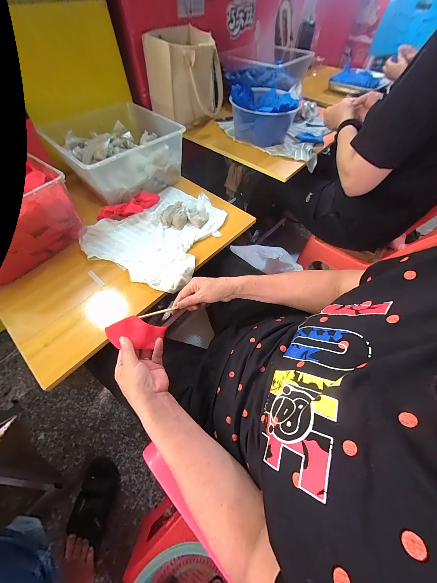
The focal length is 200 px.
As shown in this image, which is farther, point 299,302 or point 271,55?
point 271,55

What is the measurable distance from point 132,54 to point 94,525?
1438mm

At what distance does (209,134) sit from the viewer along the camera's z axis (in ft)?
2.46

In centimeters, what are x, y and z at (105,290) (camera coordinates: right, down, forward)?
(-25.1, -0.3, 45.5)

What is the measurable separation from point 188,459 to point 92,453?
665 millimetres

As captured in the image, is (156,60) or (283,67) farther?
(283,67)

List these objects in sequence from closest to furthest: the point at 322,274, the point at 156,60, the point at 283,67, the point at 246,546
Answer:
the point at 246,546 < the point at 322,274 < the point at 156,60 < the point at 283,67

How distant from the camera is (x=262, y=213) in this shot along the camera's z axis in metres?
1.25

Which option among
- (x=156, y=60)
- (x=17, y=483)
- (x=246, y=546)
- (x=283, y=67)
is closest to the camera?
(x=246, y=546)

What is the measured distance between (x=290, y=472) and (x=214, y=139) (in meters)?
0.87

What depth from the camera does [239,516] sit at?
235 mm

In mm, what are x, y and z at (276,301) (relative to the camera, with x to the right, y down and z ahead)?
(121, 20, 428)

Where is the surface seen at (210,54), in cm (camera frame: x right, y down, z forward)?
(-2.6, -74.5, 64.4)

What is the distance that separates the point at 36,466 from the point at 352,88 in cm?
216.6

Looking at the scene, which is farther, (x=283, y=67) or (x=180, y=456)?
(x=283, y=67)

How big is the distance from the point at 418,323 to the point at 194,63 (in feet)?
2.98

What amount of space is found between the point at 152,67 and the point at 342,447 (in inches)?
39.34

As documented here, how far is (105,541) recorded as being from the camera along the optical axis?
58.0cm

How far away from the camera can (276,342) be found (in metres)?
0.33

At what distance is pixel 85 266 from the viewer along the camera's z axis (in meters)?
0.49

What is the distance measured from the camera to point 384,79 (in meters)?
1.04

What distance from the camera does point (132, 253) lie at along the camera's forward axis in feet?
1.65

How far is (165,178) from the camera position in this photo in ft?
2.06
